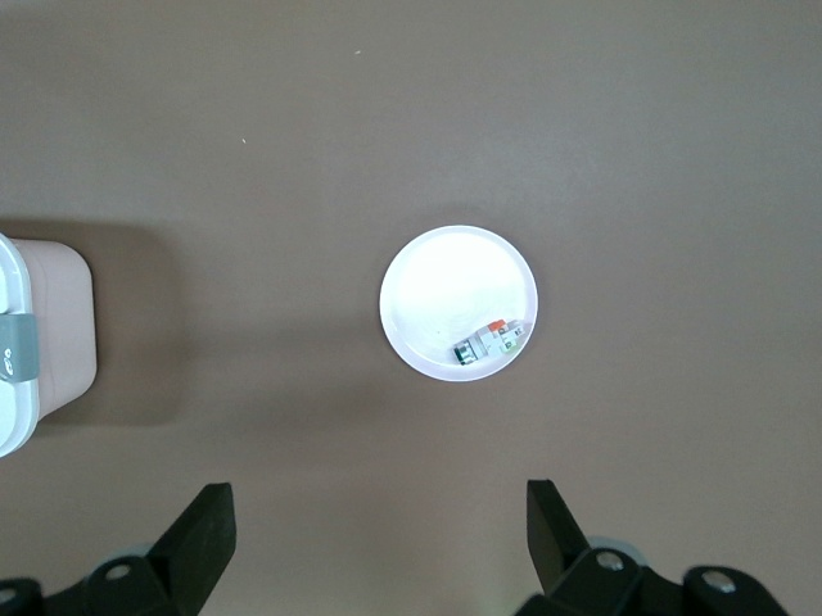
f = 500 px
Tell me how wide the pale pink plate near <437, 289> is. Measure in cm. 18.1 centimeters
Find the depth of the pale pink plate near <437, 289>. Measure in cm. 57.7 centimeters
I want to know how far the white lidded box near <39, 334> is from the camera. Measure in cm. 49.9 centimeters
